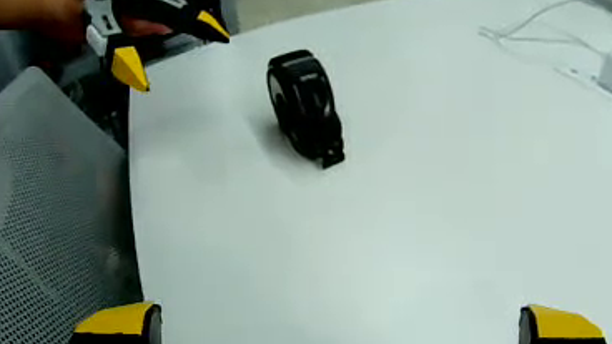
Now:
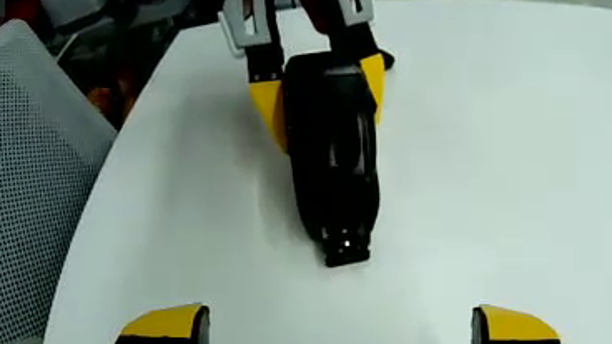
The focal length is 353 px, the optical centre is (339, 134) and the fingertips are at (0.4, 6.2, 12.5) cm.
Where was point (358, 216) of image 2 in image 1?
[333, 137]
